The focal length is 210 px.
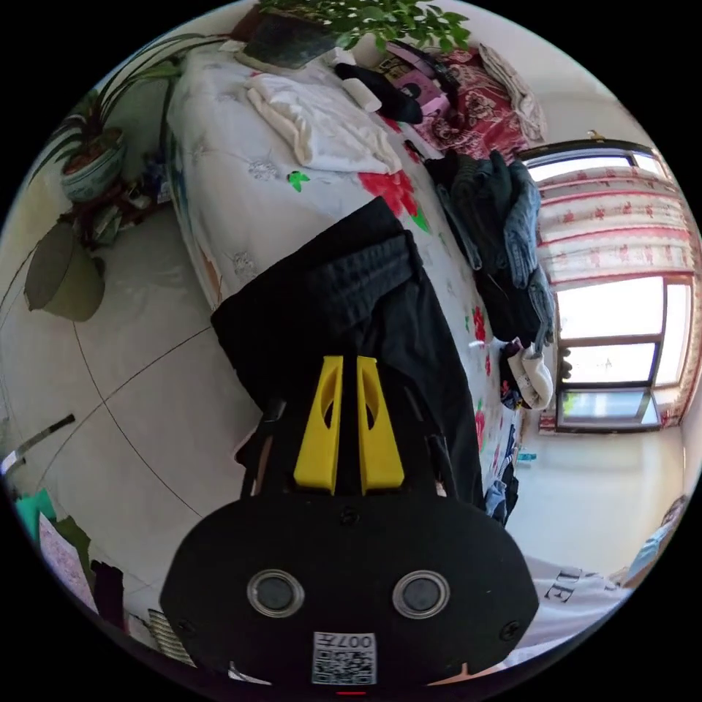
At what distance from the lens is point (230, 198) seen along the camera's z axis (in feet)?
0.52

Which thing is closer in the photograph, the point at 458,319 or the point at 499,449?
the point at 458,319

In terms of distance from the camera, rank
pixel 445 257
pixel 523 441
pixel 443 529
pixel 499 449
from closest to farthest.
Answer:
pixel 443 529, pixel 445 257, pixel 499 449, pixel 523 441

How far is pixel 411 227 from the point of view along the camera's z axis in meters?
0.36

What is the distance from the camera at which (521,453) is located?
176.8cm

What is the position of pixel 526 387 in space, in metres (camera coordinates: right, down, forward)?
(0.773, 0.139, 0.725)

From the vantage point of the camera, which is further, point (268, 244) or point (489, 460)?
point (489, 460)

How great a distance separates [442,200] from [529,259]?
1.043 ft

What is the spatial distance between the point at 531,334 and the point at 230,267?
3.116 ft

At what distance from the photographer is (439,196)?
19.16 inches

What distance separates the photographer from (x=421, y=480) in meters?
0.06

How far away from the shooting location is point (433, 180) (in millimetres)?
484

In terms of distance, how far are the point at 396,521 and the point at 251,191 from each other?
279mm

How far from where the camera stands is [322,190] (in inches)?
8.52

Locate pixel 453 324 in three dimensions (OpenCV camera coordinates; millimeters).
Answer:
(235, -77, 459)

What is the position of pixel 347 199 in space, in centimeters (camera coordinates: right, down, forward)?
(-1.1, -22.7, 24.8)

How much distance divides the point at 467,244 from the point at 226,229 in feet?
2.15

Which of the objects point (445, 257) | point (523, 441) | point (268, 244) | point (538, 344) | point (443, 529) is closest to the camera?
point (443, 529)

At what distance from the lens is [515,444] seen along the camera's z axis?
1.48 m

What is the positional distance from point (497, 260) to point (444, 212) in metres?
0.23

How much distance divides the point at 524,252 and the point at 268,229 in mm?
652

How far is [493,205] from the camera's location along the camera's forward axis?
36.9 centimetres

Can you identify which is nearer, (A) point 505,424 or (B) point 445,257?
(B) point 445,257
